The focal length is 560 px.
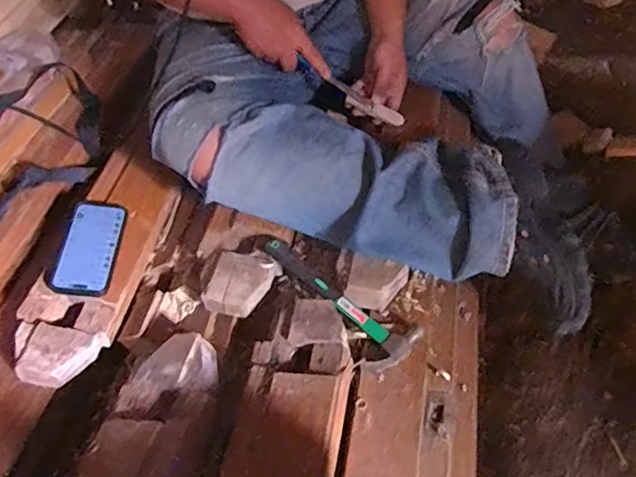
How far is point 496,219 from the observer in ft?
2.466

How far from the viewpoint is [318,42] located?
106.4 centimetres

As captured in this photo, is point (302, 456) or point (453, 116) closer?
point (302, 456)

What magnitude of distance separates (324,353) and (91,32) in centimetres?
106.0

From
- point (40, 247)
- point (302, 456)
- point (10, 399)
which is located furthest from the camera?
point (40, 247)

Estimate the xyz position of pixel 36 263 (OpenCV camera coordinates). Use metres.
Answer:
(-0.478, 0.043, 0.986)

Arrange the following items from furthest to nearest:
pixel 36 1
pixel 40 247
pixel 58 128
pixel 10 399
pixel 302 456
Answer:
pixel 36 1 → pixel 58 128 → pixel 40 247 → pixel 10 399 → pixel 302 456

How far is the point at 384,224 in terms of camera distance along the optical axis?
80.4cm

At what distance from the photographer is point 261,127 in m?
0.830

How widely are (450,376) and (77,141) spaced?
812 mm

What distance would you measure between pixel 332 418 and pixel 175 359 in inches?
9.10

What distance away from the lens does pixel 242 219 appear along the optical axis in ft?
2.955

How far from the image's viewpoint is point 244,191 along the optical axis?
83.1 centimetres

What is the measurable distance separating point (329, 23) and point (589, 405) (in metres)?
0.871

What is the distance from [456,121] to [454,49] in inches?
5.28

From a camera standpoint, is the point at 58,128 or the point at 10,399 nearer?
the point at 10,399

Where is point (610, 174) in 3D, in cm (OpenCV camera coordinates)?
(76.8, -16.9, 142.0)

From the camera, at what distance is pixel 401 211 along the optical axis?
0.800 m

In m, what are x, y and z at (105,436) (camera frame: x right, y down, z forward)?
(-0.265, 0.248, 0.718)

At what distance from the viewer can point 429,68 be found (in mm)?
1040

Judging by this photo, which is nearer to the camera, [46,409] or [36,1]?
[46,409]

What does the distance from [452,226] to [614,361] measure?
1.825 feet

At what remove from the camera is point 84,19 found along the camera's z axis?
1388mm
